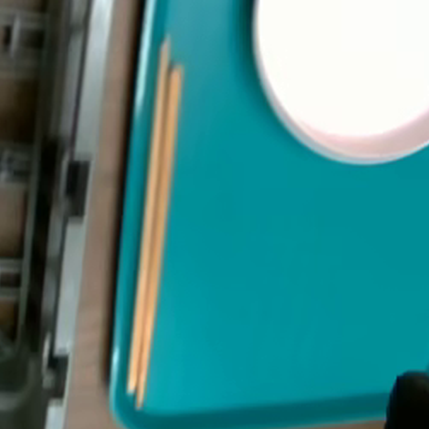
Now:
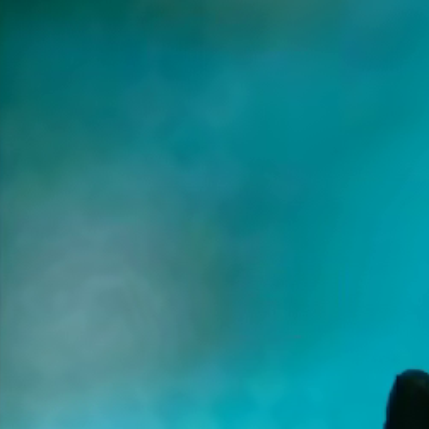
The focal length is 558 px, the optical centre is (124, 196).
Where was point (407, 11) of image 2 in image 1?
[289, 158]
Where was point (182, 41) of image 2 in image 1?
[223, 172]
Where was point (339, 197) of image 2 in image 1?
[274, 219]
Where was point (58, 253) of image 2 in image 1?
[180, 247]
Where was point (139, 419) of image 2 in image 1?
[205, 317]
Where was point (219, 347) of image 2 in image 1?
[235, 282]
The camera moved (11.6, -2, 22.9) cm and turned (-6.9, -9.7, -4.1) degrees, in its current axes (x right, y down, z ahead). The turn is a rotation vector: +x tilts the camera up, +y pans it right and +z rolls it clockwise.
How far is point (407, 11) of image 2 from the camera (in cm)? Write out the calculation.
In image 1: (289, 158)
Lens distortion: small
Without the rotation = (289, 158) rotated by (6.9, 9.7, 4.1) degrees = (407, 101)
Parallax in y = 101 - 11 = 90 px
Pixels from centre = 101 - 196 = -95 px
Depth = (focal length × move down - pixels from centre × move ahead) / parallax = (558 × (-2) - (-95) × 22.9) / 90 = (-1116 - (-2175.5)) / 90 = 1059.5 / 90 = 11.8 cm
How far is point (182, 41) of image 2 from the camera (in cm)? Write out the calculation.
In image 1: (223, 172)
Lens distortion: small
Without the rotation = (223, 172) rotated by (6.9, 9.7, 4.1) degrees = (330, 112)
Parallax in x = 330 - 182 = 148 px
Pixels from centre = 330 - 124 = 206 px
Depth = (focal length × move right - pixels from centre × move ahead) / parallax = (558 × 11.6 - 206 × 22.9) / 148 = (6472.8 - 4717.4) / 148 = 1755.4 / 148 = 11.9 cm
